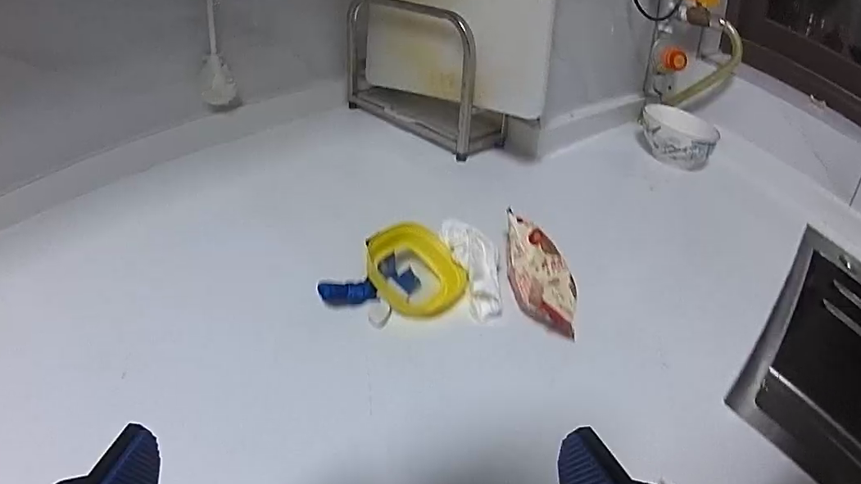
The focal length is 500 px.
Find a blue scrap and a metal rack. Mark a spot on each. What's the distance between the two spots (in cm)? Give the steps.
Blue scrap: at (344, 293), depth: about 36.2 cm
Metal rack: at (468, 84), depth: about 49.3 cm
Offset in the image plane: about 25.4 cm
Depth offset = 49.3 - 36.2 = 13.1 cm
Distance = sqrt(offset in the image plane^2 + depth offset^2) = sqrt(25.4^2 + 13.1^2) = 28.6 cm
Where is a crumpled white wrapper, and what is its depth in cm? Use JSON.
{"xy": [474, 264], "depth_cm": 37.2}
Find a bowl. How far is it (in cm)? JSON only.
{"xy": [678, 136], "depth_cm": 52.4}
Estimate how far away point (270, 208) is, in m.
0.480
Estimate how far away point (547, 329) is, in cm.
35.5
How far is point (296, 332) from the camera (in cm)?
35.4
